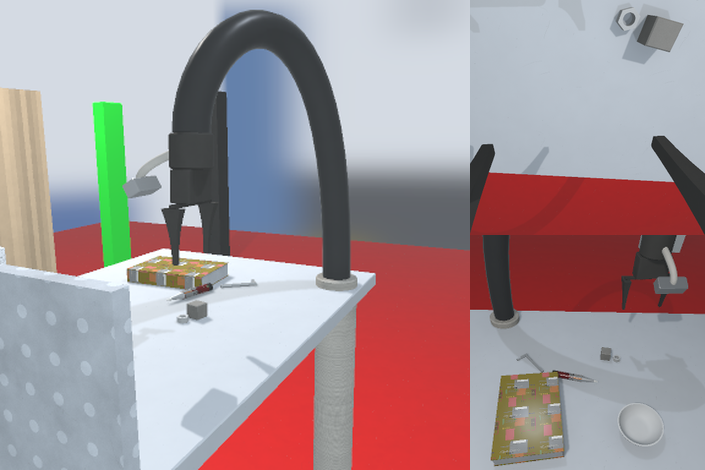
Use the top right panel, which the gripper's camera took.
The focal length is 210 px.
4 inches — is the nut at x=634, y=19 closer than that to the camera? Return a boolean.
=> false
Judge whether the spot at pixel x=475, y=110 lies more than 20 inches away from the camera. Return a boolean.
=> false
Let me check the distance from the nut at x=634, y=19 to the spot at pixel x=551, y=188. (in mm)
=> 1432
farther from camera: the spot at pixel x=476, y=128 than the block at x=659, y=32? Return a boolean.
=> true
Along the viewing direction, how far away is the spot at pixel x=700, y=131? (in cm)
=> 30.7
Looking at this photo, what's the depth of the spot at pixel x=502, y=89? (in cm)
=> 24.1
